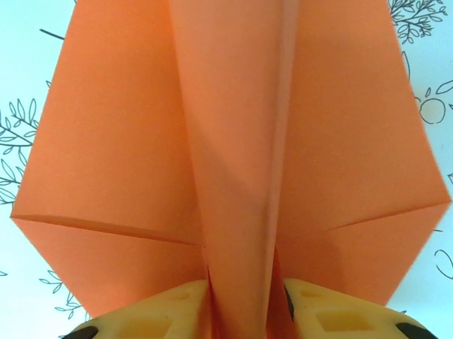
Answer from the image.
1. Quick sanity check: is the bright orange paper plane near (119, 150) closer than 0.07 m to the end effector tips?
Yes
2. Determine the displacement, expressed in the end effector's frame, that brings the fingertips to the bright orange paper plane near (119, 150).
0.035 m left; 0.045 m up; 0.007 m forward
